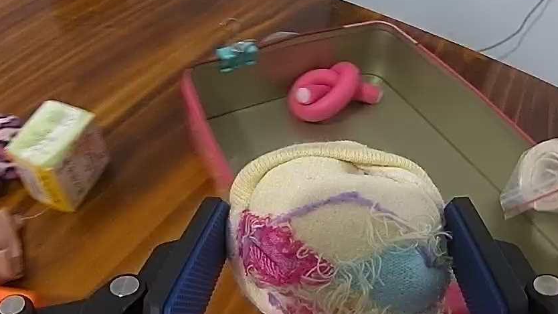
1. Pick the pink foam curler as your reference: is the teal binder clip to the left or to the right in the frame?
left
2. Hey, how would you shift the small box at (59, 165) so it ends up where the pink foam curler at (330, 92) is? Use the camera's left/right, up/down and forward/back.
right 6.2 in, up 1.7 in, forward 3.9 in
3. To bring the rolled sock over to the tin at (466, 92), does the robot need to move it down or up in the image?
up
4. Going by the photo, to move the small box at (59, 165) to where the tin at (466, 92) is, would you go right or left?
right
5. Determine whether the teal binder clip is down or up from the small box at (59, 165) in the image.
up
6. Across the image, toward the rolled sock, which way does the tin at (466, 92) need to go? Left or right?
left
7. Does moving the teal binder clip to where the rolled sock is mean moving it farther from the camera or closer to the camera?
closer
